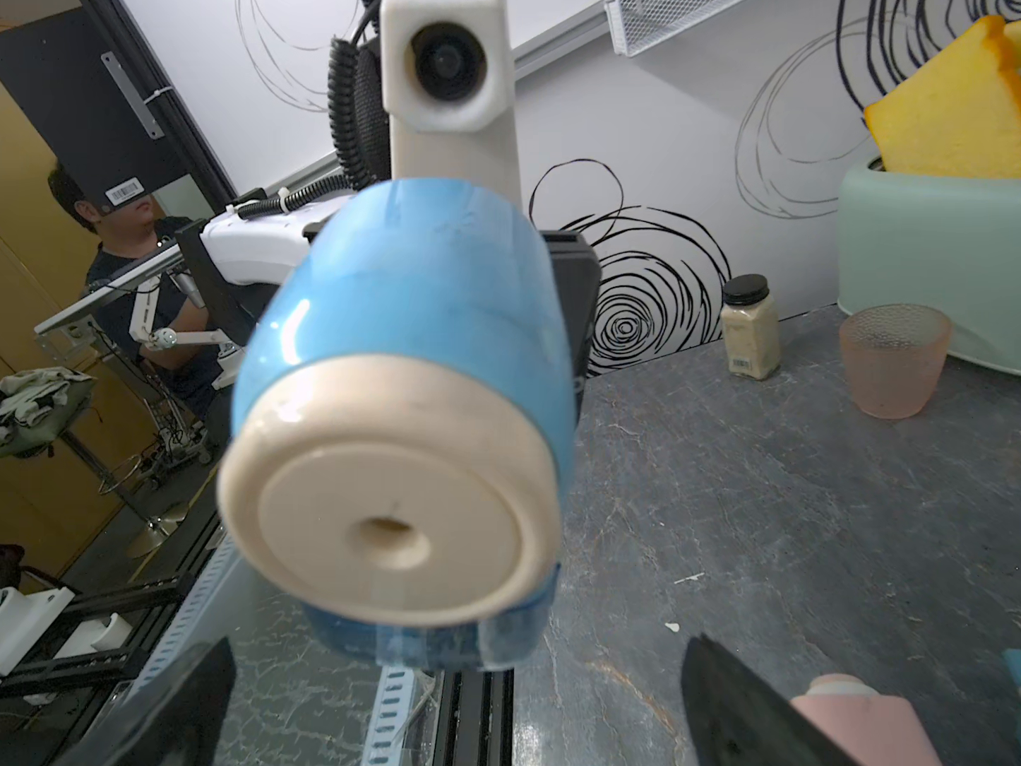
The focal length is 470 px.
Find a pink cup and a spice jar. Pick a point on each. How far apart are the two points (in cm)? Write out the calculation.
Pink cup: at (892, 360), depth ≈ 40.3 cm
Spice jar: at (749, 328), depth ≈ 51.5 cm
Difference across the image ≈ 6.6 cm
Depth difference = 51.5 - 40.3 = 11.2 cm
Straight-line distance = sqrt(difference across the image^2 + depth difference^2) = sqrt(6.6^2 + 11.2^2) = 13.0 cm
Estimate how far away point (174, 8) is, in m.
0.575
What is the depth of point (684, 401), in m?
0.574
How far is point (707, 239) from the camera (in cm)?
64.2
